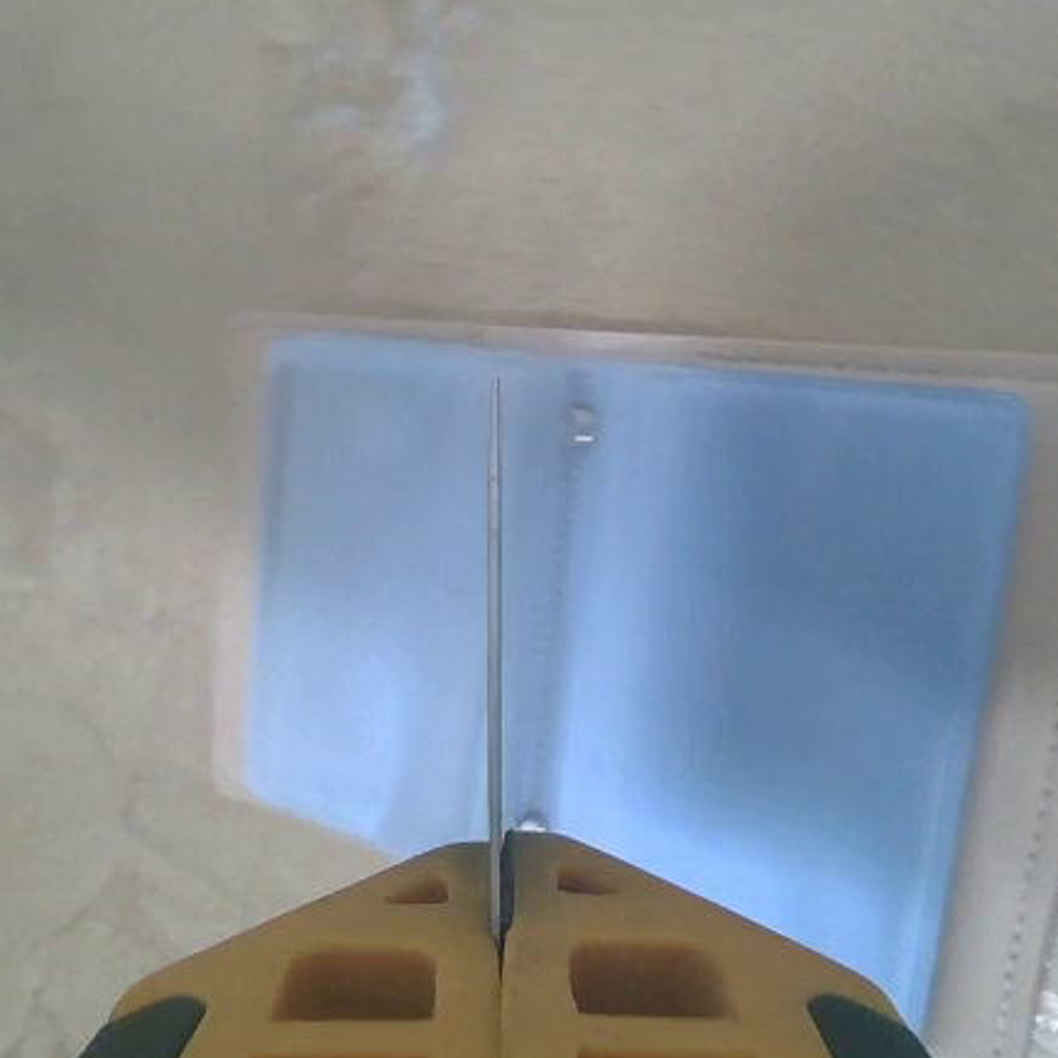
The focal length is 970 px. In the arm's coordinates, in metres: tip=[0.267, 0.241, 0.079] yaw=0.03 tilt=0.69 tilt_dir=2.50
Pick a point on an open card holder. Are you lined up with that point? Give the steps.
Open card holder: pixel (780, 618)
Where the gripper would land if lowered straight down: (740, 737)
Offset right in the picture ≈ 0.006 m
Offset up in the picture ≈ 0.020 m
Picture right, in the arm's axes = (cos(yaw), sin(yaw)) = (cos(0.03), sin(0.03)) = (1.000, 0.030)
Picture up, in the arm's axes = (-sin(yaw), cos(yaw)) = (-0.030, 1.000)
Move = offset right * picture right + offset up * picture up = 0.006 * (1.000, 0.030) + 0.020 * (-0.030, 1.000) = (0.005, 0.020) m
Goal = tip + move = (0.267, 0.241) + (0.005, 0.020) = (0.272, 0.261) m
Length of the move = sqrt(0.005^2 + 0.020^2) = 0.021 m
Lined up (within 0.02 m)? 0.021 >= 0.02, so no
